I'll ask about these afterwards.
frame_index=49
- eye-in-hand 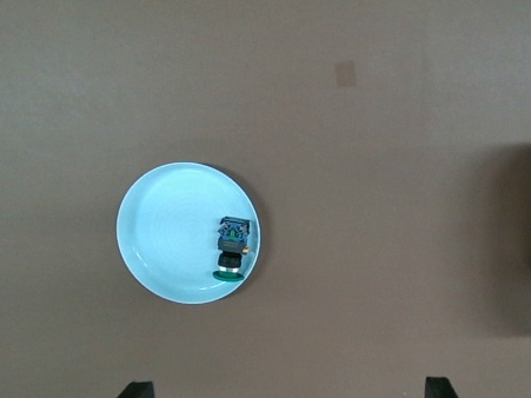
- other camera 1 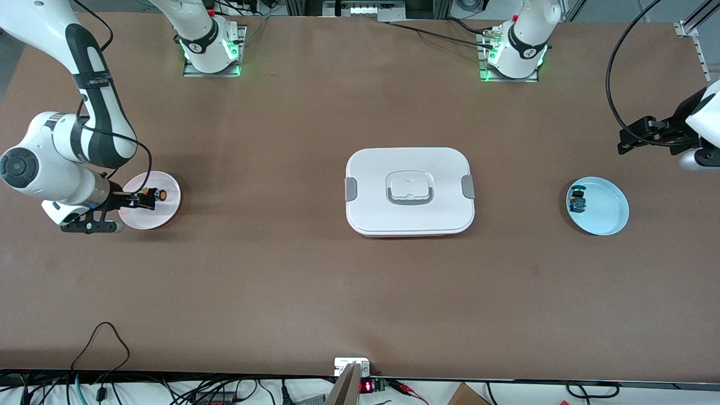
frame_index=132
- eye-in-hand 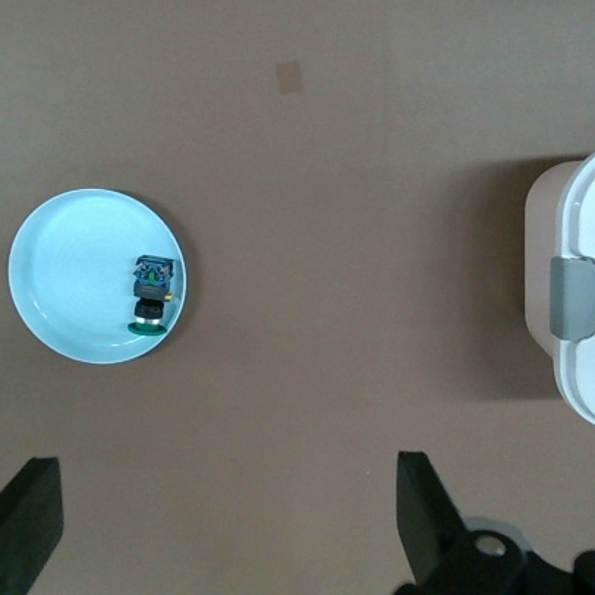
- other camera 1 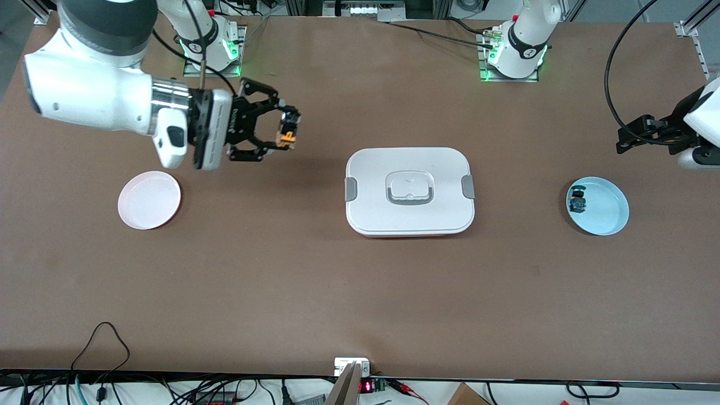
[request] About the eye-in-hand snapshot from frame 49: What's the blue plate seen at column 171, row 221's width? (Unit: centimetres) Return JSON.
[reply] {"answer_cm": 18.4}
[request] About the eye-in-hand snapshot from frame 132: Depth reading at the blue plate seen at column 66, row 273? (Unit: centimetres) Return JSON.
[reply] {"answer_cm": 59.7}
